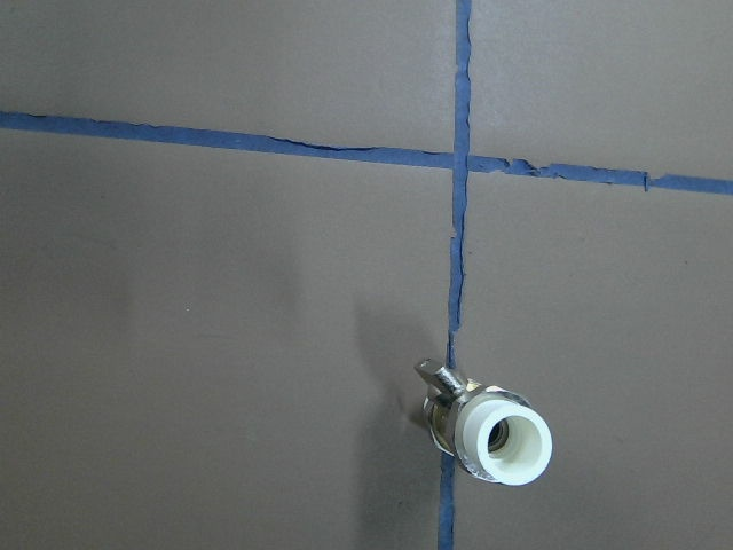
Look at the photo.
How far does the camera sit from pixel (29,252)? About 0.291 meters
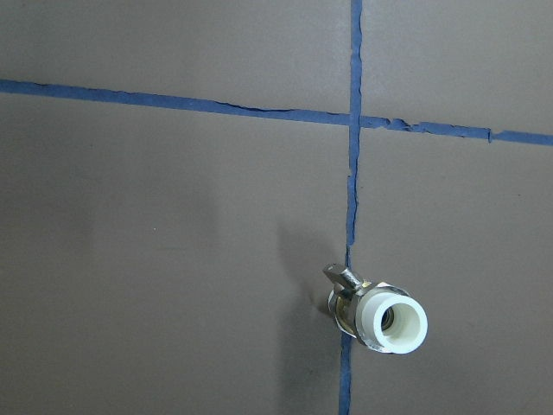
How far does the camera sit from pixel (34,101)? About 0.300 meters
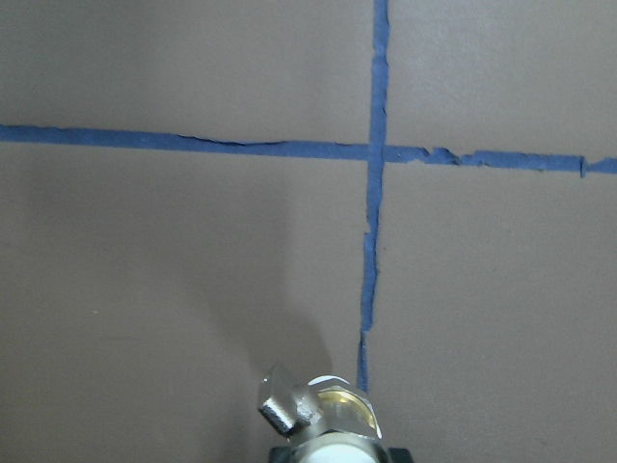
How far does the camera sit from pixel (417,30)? About 0.267 meters
